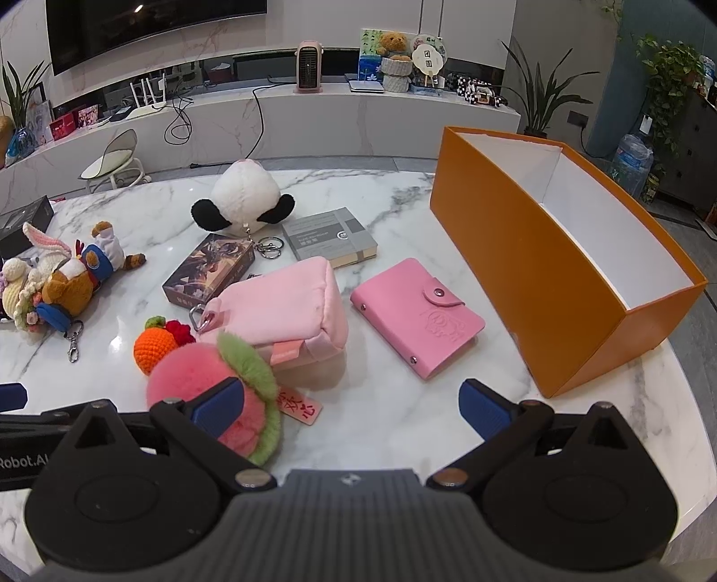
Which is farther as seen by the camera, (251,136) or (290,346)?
(251,136)

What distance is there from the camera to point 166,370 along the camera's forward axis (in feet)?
0.591

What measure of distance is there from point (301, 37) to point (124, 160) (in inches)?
37.98

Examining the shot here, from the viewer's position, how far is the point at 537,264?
24.3 cm

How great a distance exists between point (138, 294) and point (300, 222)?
19.9 centimetres

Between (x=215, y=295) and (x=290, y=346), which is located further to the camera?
(x=215, y=295)

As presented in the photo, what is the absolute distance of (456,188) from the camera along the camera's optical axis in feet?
1.151

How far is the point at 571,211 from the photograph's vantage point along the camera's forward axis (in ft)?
1.326

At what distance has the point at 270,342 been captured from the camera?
217 millimetres

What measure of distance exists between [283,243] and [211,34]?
1.515m

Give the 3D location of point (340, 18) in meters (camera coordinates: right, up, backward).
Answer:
(-0.055, 1.293, -1.127)

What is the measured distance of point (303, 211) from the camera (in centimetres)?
41.1

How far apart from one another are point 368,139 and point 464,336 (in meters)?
1.344

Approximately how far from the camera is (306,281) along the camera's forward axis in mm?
245

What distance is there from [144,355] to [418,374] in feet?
0.718

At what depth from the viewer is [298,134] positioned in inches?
52.22

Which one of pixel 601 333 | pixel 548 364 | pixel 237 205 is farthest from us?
pixel 237 205

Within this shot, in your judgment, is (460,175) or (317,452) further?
(460,175)

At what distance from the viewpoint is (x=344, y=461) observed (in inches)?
8.42

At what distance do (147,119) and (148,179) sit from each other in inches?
11.26

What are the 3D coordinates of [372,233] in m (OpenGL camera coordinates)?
(0.023, 0.078, -0.384)

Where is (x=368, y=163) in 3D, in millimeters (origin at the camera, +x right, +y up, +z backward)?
(71, 610, -1395)

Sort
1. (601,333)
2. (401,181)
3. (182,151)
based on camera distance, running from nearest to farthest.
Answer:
1. (601,333)
2. (401,181)
3. (182,151)
